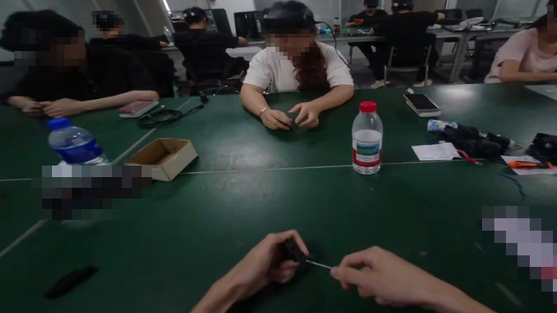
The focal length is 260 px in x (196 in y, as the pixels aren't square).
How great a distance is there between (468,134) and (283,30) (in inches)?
29.26

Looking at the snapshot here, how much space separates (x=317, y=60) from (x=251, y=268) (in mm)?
922

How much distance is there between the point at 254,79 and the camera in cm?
108.1

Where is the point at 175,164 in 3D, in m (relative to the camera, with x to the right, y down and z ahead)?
(-0.249, 0.019, 0.716)

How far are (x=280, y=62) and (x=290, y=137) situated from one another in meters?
0.516

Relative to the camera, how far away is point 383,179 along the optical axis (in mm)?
594

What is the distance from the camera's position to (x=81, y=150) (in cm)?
63.1

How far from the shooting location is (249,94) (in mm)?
1035

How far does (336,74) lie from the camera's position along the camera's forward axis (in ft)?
3.256

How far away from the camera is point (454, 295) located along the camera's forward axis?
0.297 m

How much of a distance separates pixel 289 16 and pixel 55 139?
78.7 centimetres

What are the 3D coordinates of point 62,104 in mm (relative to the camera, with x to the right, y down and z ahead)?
(-911, -308, 1244)

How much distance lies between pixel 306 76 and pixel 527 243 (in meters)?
0.923

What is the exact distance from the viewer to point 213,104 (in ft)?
3.627

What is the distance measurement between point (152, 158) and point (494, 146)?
2.953 ft

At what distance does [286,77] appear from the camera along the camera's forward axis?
109.7 centimetres

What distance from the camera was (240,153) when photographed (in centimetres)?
78.3

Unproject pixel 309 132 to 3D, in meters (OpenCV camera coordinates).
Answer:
(0.100, -0.105, 0.845)
